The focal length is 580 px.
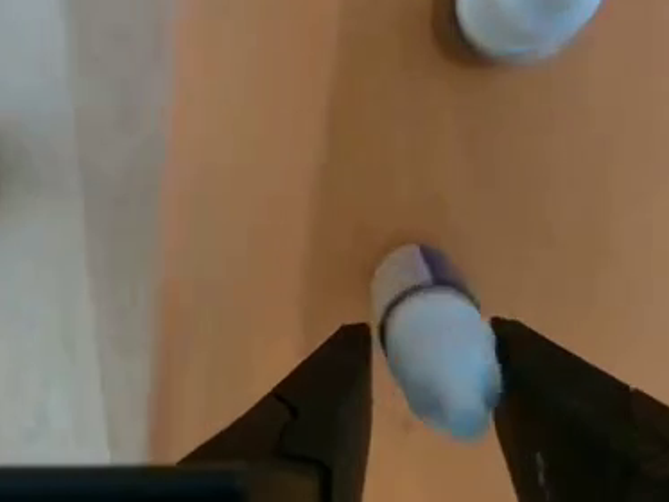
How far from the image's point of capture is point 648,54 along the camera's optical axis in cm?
10.9

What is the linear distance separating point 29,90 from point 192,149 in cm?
3.3

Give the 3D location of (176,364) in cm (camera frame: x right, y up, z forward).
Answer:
(-3.5, -2.5, 13.3)

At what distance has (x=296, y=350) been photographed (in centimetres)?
13.1

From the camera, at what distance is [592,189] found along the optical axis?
11.7 cm

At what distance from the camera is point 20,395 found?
13.7 centimetres

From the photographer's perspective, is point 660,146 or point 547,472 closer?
point 547,472

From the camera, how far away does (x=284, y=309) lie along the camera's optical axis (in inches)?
5.05

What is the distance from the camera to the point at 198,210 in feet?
0.401

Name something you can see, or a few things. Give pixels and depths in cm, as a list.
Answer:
- small white-topped bottle (433, 341): 9.0 cm

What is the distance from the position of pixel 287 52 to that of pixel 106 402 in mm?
88

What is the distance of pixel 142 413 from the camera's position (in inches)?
5.40

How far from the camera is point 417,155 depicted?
117 mm

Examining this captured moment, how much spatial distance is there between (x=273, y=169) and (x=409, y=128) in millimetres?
29

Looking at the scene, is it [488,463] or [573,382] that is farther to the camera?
[488,463]

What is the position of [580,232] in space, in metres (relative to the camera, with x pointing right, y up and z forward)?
(0.052, 0.004, 0.120)

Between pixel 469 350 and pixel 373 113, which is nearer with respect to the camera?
pixel 469 350

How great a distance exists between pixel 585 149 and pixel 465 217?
0.092 feet
